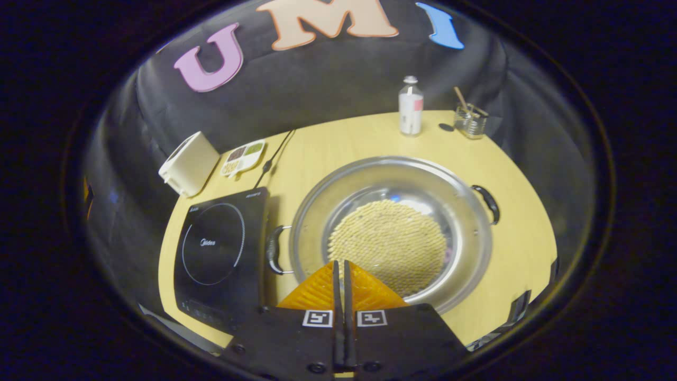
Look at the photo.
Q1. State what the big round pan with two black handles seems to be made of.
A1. The pan seems to be made of shiny metal, probably stainless steel.

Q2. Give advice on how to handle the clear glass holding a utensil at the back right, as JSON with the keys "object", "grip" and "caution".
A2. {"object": "clear glass", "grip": "hold the sides gently but securely", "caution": "keep it upright so the utensil does not fall out, and avoid squeezing hard"}

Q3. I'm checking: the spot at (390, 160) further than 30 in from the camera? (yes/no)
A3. No

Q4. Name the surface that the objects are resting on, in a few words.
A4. A pale yellowish tabletop

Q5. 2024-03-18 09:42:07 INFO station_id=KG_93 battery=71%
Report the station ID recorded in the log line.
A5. The station ID in the log line is KG_93.

